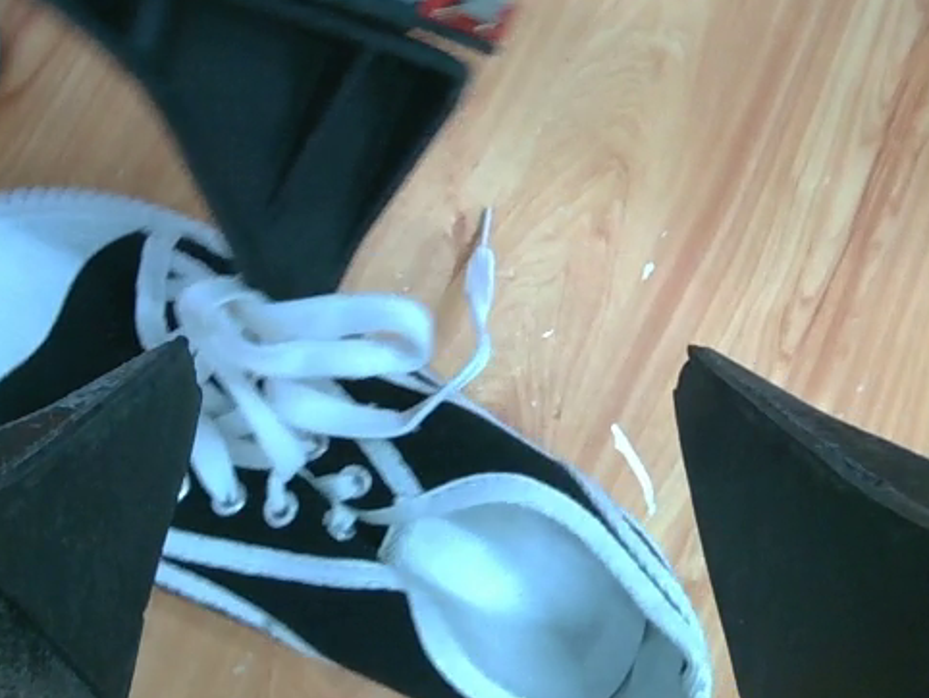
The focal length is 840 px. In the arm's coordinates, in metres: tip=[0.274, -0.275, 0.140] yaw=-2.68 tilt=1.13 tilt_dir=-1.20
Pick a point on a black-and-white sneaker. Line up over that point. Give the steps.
Black-and-white sneaker: at (386, 535)
Where the gripper would land: (383, 392)
Offset right in the image ≈ 0.002 m
Offset up in the image ≈ -0.036 m
Image right, in the arm's axes = (cos(yaw), sin(yaw)) = (cos(-2.68), sin(-2.68)) = (-0.895, -0.445)
Image up, in the arm's axes = (-sin(yaw), cos(yaw)) = (0.445, -0.895)
Move = offset right · image right + offset up · image up = 0.002 · (-0.895, -0.445) + (-0.036) · (0.445, -0.895) = (-0.018, 0.031) m
Target = tip + move = (0.274, -0.275) + (-0.018, 0.031) = (0.256, -0.244) m
Length of the move = √((-0.018)² + 0.031²) = 0.036 m
Lined up already (within 0.02 m)? 0.036 ≥ 0.02, so no
